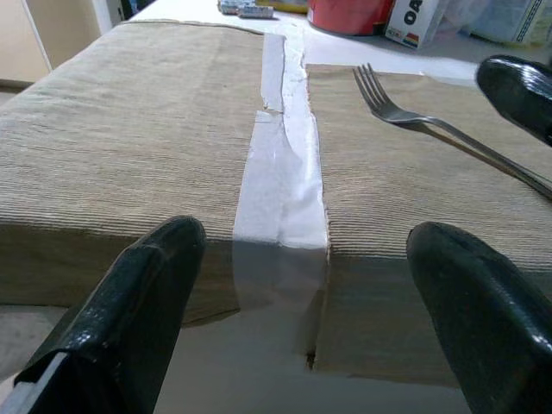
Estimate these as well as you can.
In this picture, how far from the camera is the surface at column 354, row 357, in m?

0.232m.

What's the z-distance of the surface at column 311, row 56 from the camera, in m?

0.354m.

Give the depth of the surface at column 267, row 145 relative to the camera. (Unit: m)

0.224m.

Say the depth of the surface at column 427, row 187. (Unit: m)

0.201m.

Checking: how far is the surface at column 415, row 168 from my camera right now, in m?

0.214m.

